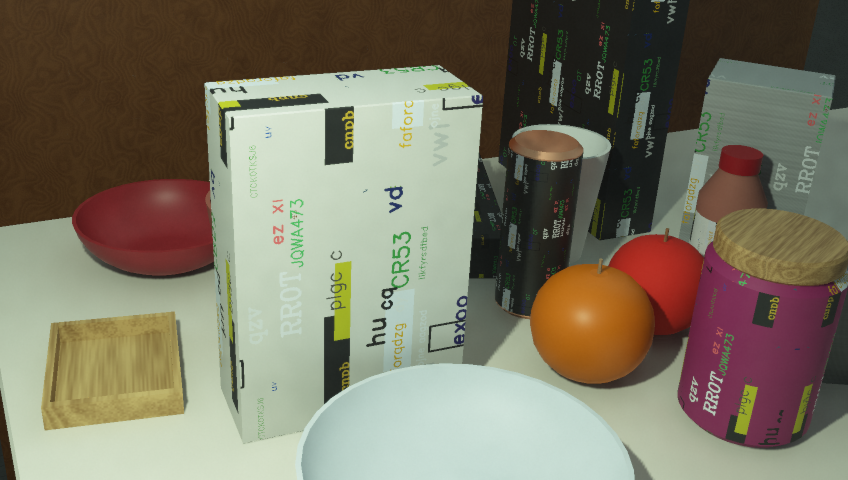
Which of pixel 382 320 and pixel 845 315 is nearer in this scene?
pixel 382 320

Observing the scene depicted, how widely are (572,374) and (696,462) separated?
0.311 ft

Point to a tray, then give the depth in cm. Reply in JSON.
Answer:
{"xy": [112, 371], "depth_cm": 64.1}

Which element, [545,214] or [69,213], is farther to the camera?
[69,213]

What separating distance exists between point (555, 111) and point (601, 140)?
0.327 ft

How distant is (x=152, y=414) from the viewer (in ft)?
1.981

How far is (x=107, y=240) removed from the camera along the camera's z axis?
790mm

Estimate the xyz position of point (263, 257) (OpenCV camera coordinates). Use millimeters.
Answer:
(-88, 10, 536)

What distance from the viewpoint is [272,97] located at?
1.723 feet

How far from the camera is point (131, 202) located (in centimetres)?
82.3

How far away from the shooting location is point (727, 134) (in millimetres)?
753

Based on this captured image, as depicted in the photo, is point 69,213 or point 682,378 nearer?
point 682,378

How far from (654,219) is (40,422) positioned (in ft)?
1.834

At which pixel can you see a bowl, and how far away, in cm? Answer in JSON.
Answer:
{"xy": [148, 226], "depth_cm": 82.3}

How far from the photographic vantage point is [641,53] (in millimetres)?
789

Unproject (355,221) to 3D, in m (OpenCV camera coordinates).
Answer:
(-0.039, -0.010, 0.549)

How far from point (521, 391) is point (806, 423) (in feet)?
0.591

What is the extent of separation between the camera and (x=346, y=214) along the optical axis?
54.5cm

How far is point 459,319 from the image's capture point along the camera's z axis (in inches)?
24.01
